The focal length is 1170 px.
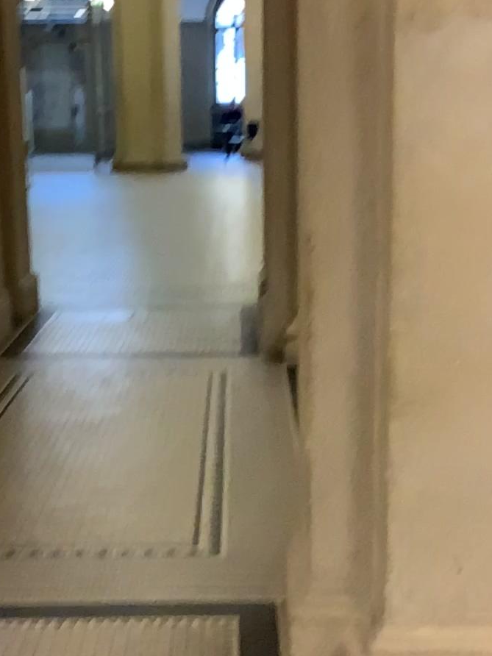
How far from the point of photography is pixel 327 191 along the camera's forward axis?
9.22 ft

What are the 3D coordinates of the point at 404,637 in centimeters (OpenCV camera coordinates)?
(40, 77, 294)

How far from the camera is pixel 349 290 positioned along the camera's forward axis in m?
2.85

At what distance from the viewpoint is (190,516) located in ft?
14.4

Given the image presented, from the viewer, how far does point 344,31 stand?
108 inches

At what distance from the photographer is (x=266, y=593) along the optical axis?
3.76m

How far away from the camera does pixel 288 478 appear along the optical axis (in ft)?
15.4

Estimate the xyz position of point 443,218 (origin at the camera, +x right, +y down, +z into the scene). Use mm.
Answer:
(462, -256, 2758)

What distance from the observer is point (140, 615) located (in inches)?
141

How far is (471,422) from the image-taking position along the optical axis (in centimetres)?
285

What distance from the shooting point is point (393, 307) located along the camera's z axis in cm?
280
